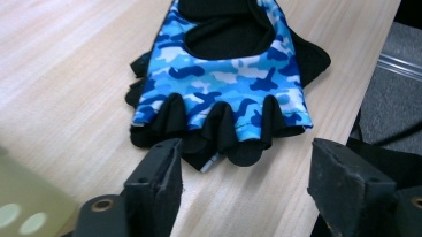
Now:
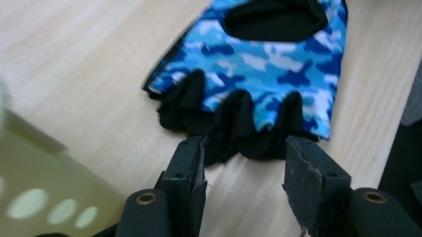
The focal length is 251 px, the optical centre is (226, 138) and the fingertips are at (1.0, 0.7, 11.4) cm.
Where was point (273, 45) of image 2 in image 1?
[239, 59]
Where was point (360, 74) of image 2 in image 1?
[316, 91]
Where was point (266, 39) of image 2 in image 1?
[232, 56]
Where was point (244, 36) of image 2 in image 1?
[210, 56]
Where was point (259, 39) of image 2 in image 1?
[226, 57]
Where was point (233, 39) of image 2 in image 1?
[202, 60]
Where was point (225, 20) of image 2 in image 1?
[186, 44]
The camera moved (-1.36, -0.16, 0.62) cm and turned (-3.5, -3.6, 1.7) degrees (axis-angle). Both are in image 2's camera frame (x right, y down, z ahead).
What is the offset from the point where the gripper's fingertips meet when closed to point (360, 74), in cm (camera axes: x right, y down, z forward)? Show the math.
Same point in image 1: (316, 91)
Lens distortion: small
Without the rotation = (316, 91) rotated by (3.5, 3.6, -1.7) degrees = (334, 71)
Shift in x = 334 - 360 = -26 px
Pixels from centre = 334 - 226 = 108 px
Depth = (focal length × move right - pixels from centre × move ahead) / shift = (251 × (-1.36) - 108 × 0.62) / (-26) = (-341.36 - 66.96) / (-26) = -408.32 / (-26) = 15.7 cm
Right of the camera = (x - centre x) × depth / focal length = (360 - 226) × 15.7 / 251 = 8.4 cm
Down from the camera = (y - centre y) × depth / focal length = (74 - 138) × 15.7 / 251 = -4.0 cm
From the fingertips = (right, down, depth) - fingertips = (8.4, -4.0, 15.7) - (1.0, 0.7, 11.4) = (7.4, -4.7, 4.3) cm
Would closing now pinch that exact spot? no
